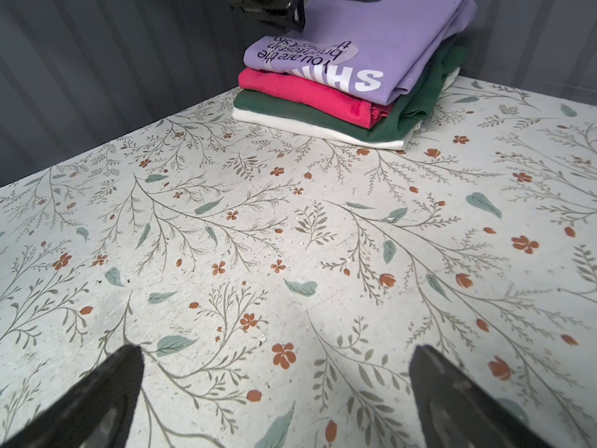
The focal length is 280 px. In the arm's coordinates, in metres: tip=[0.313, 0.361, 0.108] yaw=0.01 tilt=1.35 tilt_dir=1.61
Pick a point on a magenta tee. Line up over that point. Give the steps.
Magenta tee: pixel (306, 95)
Where the gripper would land: (299, 437)
Error right in the image ~ 0.038 m
Error up in the image ~ 0.300 m
Image right, in the arm's axes = (cos(yaw), sin(yaw)) = (cos(0.01), sin(0.01)) = (1.000, 0.010)
Image up, in the arm's axes = (-sin(yaw), cos(yaw)) = (-0.010, 1.000)
Move = error right * image right + error up * image up = 0.038 * (1.000, 0.010) + 0.300 * (-0.010, 1.000) = (0.035, 0.300) m
Goal = tip + move = (0.313, 0.361) + (0.035, 0.300) = (0.348, 0.661) m
Length of the move = sqrt(0.035**2 + 0.300**2) = 0.302 m
Lined up already (within 0.02 m)? 0.302 >= 0.02, so no
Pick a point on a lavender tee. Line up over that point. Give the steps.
Lavender tee: pixel (389, 33)
Where the gripper would land: (299, 437)
Error right in the image ~ 0.145 m
Error up in the image ~ 0.340 m
Image right, in the arm's axes = (cos(yaw), sin(yaw)) = (cos(0.01), sin(0.01)) = (1.000, 0.010)
Image up, in the arm's axes = (-sin(yaw), cos(yaw)) = (-0.010, 1.000)
Move = error right * image right + error up * image up = 0.145 * (1.000, 0.010) + 0.340 * (-0.010, 1.000) = (0.142, 0.341) m
Goal = tip + move = (0.313, 0.361) + (0.142, 0.341) = (0.455, 0.702) m
Length of the move = sqrt(0.142**2 + 0.341**2) = 0.369 m
Lined up already (within 0.02 m)? 0.369 >= 0.02, so no
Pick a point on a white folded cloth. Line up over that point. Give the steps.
White folded cloth: pixel (323, 134)
Where the gripper would land: (299, 437)
Error right in the image ~ 0.055 m
Error up in the image ~ 0.289 m
Image right, in the arm's axes = (cos(yaw), sin(yaw)) = (cos(0.01), sin(0.01)) = (1.000, 0.010)
Image up, in the arm's axes = (-sin(yaw), cos(yaw)) = (-0.010, 1.000)
Move = error right * image right + error up * image up = 0.055 * (1.000, 0.010) + 0.289 * (-0.010, 1.000) = (0.052, 0.290) m
Goal = tip + move = (0.313, 0.361) + (0.052, 0.290) = (0.365, 0.651) m
Length of the move = sqrt(0.052**2 + 0.290**2) = 0.295 m
Lined up already (within 0.02 m)? 0.295 >= 0.02, so no
